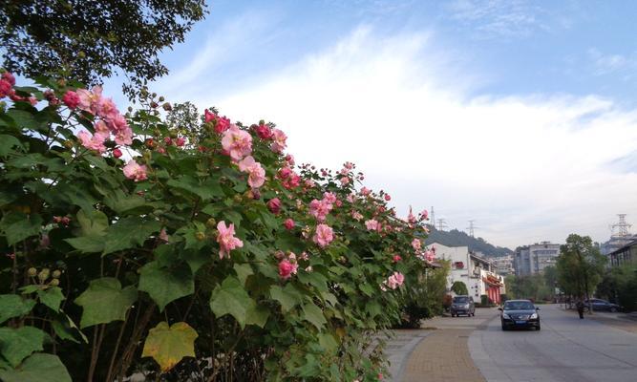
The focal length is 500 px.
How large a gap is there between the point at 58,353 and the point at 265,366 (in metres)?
1.17

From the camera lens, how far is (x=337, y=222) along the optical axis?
4262 mm

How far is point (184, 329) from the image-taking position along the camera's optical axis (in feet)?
5.82

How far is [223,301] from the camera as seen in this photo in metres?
1.65

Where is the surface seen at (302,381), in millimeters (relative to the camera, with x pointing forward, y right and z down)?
(3148, -102, 1191)

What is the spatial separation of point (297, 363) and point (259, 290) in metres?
1.15

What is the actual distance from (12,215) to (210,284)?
68 centimetres

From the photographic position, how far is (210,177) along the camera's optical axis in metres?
1.76

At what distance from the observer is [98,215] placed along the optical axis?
6.07ft

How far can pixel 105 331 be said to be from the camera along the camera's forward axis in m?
2.16

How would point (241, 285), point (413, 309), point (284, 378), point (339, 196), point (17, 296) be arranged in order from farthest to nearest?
point (413, 309) → point (339, 196) → point (284, 378) → point (241, 285) → point (17, 296)

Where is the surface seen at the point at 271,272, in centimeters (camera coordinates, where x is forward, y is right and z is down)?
(201, -19, 33)

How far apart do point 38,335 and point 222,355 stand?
1.77 m

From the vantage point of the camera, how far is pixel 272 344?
9.32 ft

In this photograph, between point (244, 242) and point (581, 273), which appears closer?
point (244, 242)

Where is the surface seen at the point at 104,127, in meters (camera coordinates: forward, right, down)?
(1.89, -0.80, -0.24)

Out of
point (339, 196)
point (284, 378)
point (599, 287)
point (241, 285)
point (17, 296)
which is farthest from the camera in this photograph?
point (599, 287)

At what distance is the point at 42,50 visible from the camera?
692cm

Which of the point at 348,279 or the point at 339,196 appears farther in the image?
the point at 339,196

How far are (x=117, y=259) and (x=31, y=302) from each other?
1.69 feet

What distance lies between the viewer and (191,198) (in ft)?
5.71

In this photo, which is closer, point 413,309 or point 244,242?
point 244,242

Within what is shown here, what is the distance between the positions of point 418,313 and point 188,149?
2423cm
